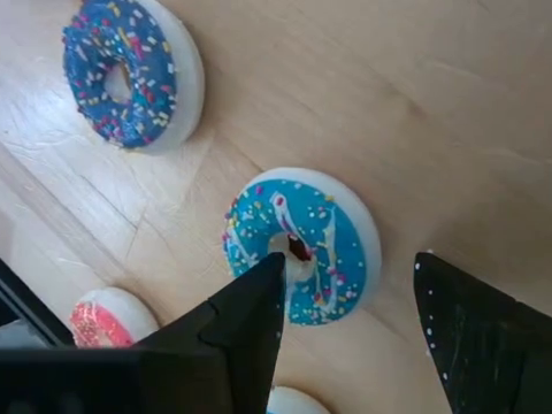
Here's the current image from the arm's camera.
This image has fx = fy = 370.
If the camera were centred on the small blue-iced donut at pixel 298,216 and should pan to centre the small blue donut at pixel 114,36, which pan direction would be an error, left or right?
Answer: Right.
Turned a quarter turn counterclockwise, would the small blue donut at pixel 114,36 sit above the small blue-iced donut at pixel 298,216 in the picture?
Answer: No.
